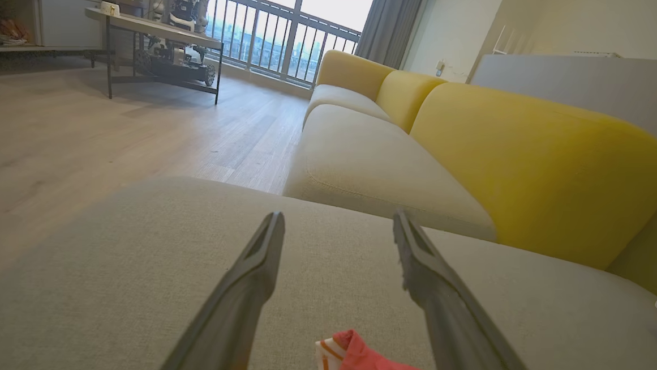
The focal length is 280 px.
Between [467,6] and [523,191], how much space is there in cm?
199.6

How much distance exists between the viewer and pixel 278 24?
11.892ft

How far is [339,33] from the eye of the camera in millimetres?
3642

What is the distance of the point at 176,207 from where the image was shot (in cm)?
36.1

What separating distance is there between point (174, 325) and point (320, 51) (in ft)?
13.099

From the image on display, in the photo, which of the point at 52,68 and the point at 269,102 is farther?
the point at 269,102

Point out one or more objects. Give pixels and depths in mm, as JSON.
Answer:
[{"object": "yellow sofa", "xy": [540, 166], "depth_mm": 700}, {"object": "table", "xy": [155, 30], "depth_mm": 1675}]

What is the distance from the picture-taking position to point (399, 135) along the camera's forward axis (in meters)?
1.344

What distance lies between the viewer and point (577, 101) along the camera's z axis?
38.23 inches

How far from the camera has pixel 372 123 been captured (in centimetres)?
141.1

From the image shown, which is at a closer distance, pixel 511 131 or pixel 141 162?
pixel 511 131

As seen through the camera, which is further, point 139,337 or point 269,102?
point 269,102

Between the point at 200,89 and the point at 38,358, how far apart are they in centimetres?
246.9

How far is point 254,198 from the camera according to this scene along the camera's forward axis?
0.438 meters

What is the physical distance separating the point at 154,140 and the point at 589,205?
1.670 metres

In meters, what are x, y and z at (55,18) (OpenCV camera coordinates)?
(-1.761, -1.078, 1.758)

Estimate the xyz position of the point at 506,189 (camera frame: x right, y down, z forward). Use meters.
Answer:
(0.520, 0.013, 0.785)

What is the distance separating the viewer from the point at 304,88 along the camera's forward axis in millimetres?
3761
